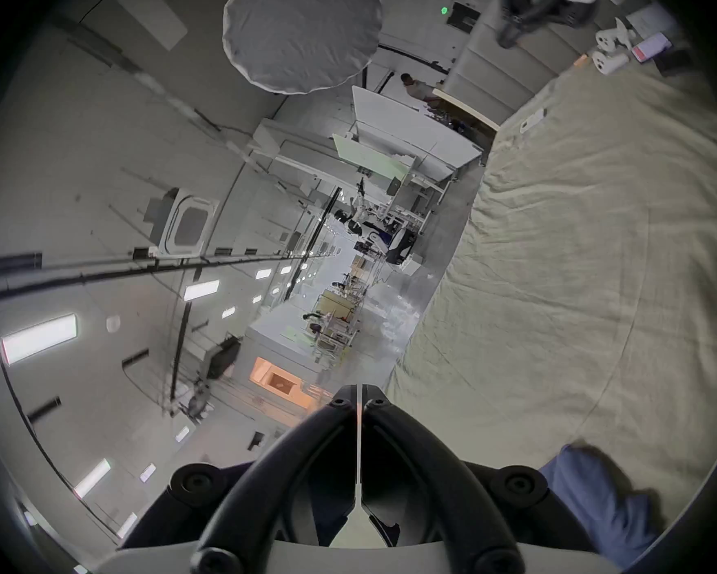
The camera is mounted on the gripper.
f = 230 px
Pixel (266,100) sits 15.1 feet from the camera.
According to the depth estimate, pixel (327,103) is 19.6 feet from the camera.
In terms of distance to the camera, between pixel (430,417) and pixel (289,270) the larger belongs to pixel (289,270).
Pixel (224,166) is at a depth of 15.7 feet.
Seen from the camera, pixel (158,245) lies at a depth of 7.5 feet.
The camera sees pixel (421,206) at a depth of 16.2 feet.
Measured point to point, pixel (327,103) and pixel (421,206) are 16.0 feet apart.
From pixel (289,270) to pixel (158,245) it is 19.2 feet.
